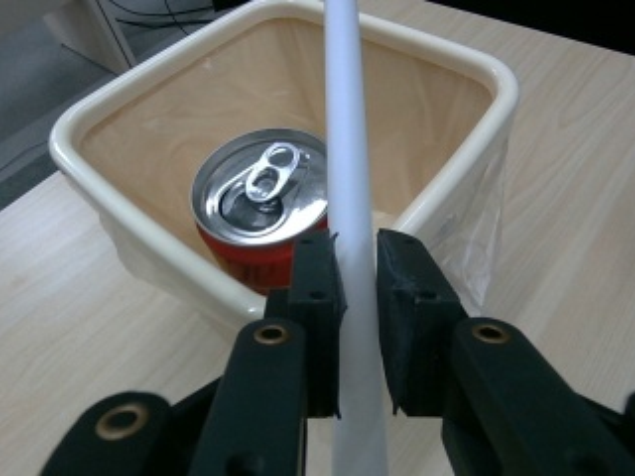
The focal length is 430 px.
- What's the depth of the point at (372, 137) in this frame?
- roughly 26.7 cm
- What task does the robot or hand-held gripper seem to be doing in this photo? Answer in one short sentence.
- It seems to be moving a white rod over or into a small bin.
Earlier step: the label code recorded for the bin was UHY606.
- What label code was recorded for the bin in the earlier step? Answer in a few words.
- UHY606
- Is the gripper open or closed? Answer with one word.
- Closed
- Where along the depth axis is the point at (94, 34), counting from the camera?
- roughly 150.4 cm
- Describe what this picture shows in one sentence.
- Black gripper jaws hold a white rod in front of a cream-coloured, plastic-lined bin with an opened red can inside, on a light wood-grain table.
